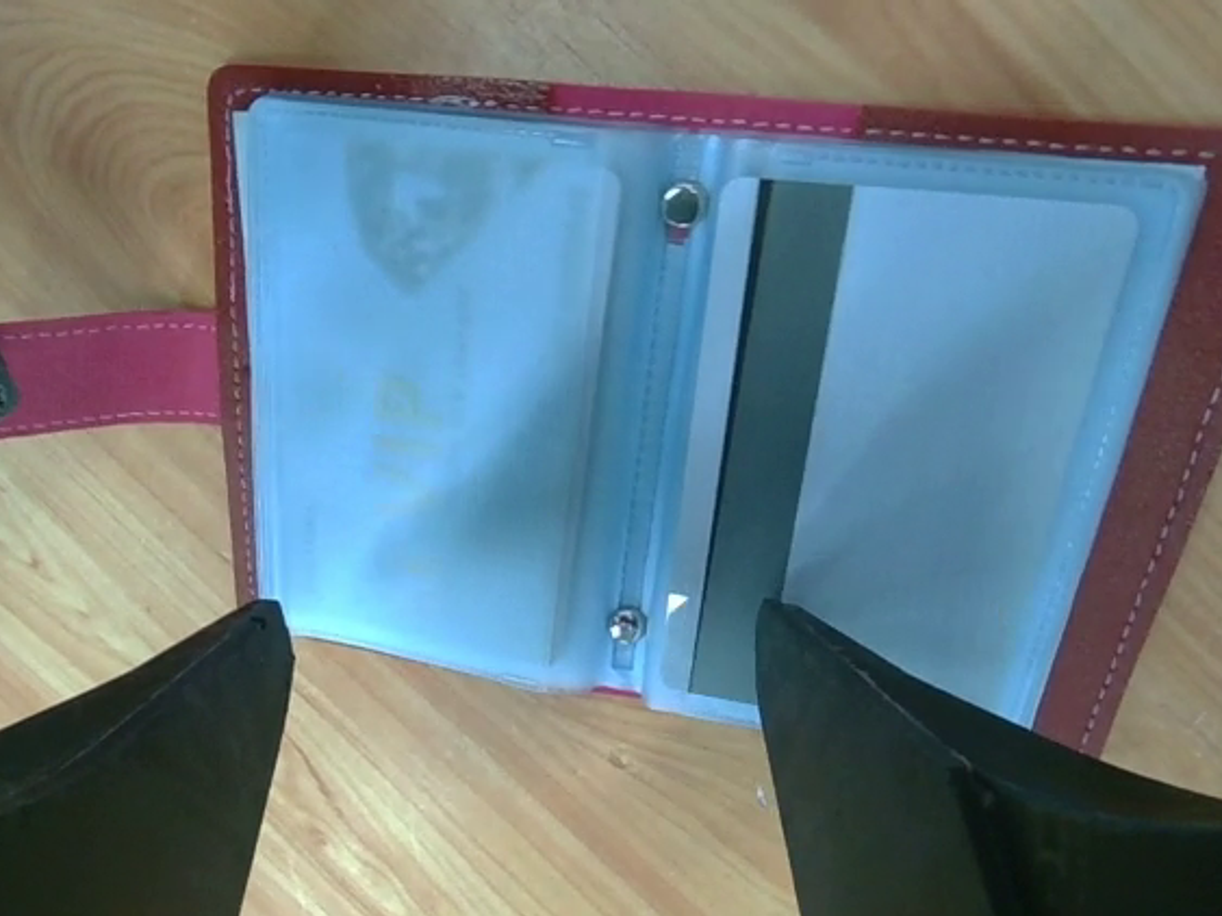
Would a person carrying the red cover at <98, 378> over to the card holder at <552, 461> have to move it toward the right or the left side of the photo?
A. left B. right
B
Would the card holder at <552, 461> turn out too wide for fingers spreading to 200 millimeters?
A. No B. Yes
A
